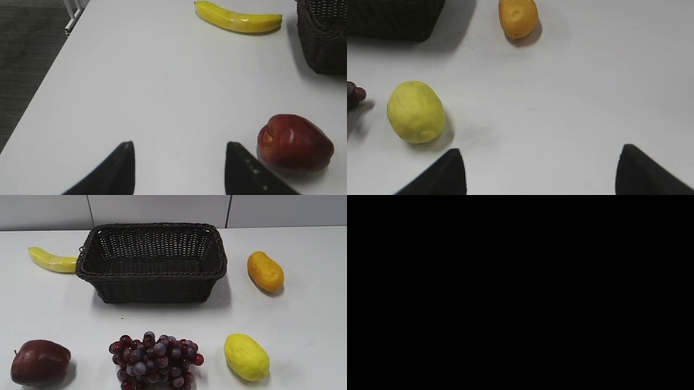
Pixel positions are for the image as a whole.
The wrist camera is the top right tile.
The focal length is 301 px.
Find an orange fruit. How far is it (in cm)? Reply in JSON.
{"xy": [518, 11], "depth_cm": 45.7}
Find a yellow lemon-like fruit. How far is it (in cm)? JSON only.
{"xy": [416, 111], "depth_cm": 33.3}
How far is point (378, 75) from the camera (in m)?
0.44
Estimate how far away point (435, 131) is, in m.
0.35
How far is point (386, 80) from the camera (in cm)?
43.4
